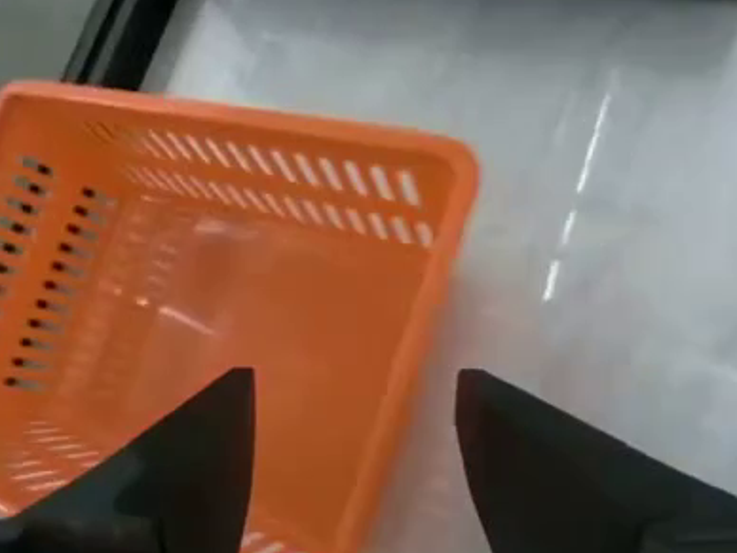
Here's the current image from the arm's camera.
depth difference (the spot at (x=97, y=381) farther than the spot at (x=283, y=171)) (mm): 46
depth difference (the spot at (x=565, y=31) farther than the spot at (x=703, y=434)) (mm): 40
the spot at (x=409, y=88) camera range (mm): 209
